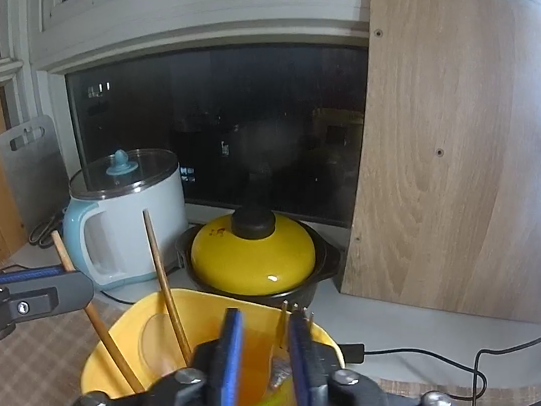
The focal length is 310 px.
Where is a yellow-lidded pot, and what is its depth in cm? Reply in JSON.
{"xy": [253, 250], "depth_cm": 32.9}
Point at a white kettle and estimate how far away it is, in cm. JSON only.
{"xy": [111, 192], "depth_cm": 35.3}
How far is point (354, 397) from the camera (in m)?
0.070
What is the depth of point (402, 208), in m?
0.331
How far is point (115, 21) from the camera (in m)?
0.359
